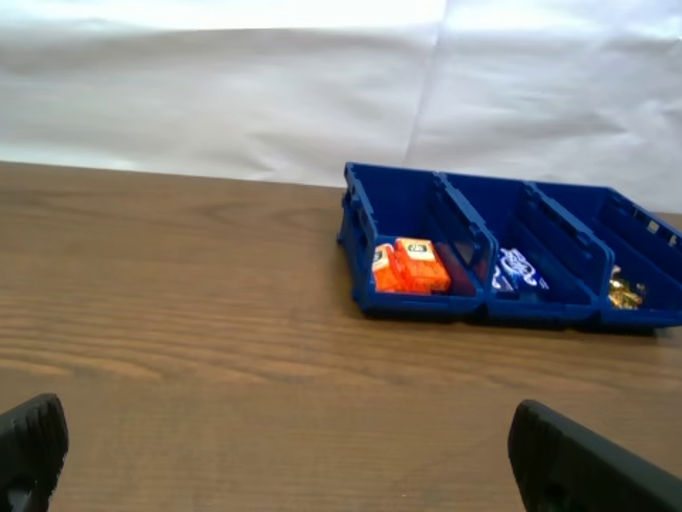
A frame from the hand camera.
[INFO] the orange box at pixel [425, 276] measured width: 4.0 cm
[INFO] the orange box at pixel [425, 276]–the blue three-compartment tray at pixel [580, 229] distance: 14.0 cm
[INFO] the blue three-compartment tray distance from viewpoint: 39.4 cm
